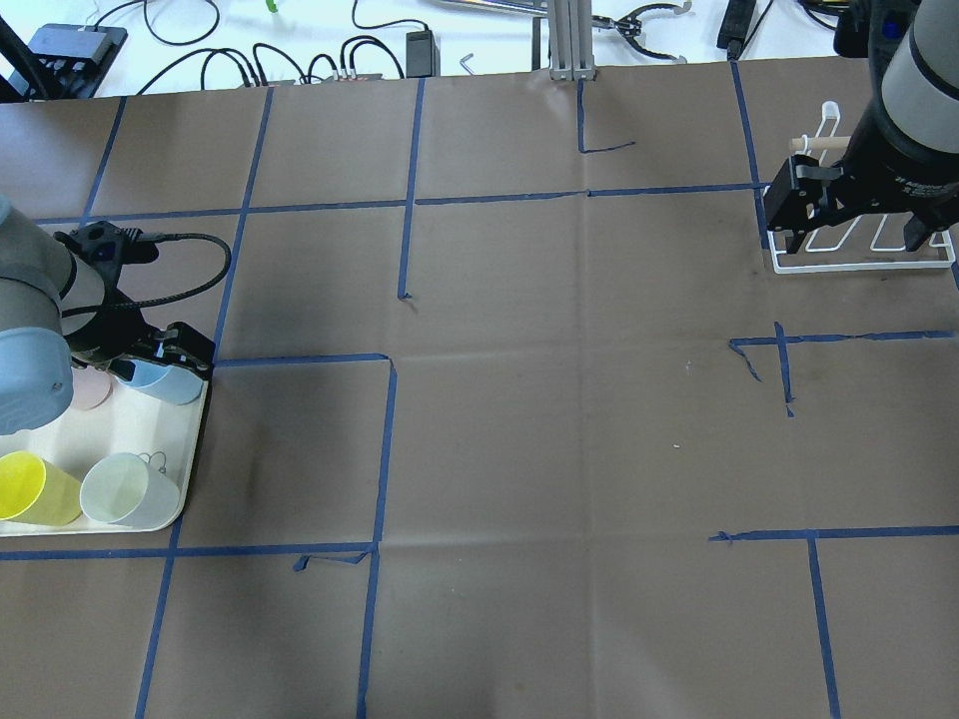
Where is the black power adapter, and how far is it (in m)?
(422, 53), 1.208 m
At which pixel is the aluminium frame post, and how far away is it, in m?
(570, 54), 1.027 m
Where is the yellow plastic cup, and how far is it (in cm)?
(17, 486), 80.7 cm
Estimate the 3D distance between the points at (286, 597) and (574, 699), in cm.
33.7
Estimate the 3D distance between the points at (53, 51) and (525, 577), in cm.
127.3
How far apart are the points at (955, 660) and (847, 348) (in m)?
0.36
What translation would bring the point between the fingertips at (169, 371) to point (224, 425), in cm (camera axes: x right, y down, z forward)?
2.5, 6.8, 7.5
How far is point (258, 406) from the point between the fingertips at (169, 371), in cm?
11.4
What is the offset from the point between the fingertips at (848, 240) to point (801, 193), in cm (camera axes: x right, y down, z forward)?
-6.8, -1.5, -9.3
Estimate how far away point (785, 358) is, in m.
0.86
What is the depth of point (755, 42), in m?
1.19
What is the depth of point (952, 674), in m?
0.71
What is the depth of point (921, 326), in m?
0.87
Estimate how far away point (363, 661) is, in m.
0.75
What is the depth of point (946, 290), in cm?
89.0
